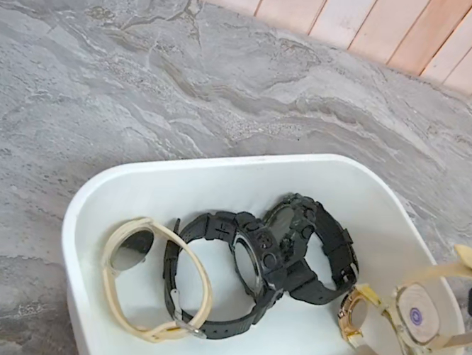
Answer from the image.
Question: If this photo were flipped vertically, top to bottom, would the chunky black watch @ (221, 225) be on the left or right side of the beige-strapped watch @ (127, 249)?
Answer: right

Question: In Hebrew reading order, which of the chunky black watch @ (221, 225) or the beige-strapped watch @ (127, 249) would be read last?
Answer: the beige-strapped watch

